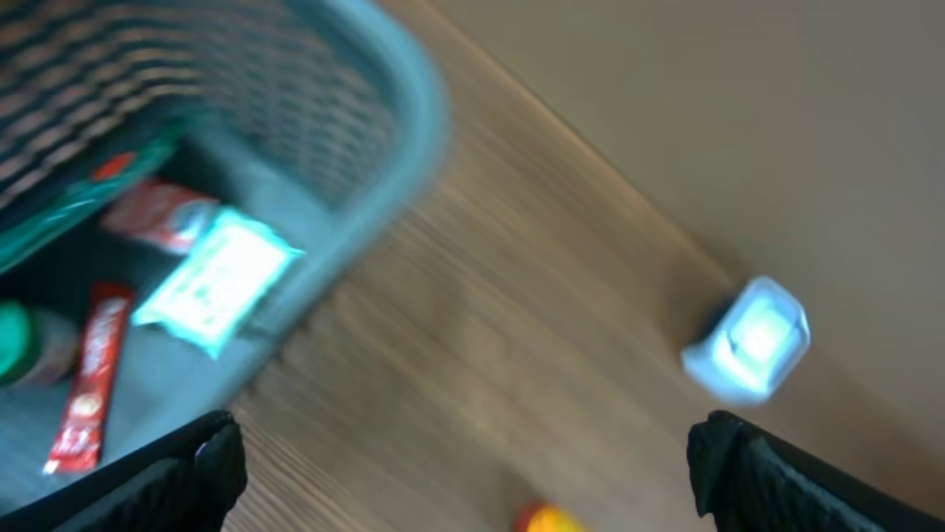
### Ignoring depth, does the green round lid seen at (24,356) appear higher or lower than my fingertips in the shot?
Higher.

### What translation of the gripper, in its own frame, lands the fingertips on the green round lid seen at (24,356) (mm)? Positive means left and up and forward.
[311, -128, 196]

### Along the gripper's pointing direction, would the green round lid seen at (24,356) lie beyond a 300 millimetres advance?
No.

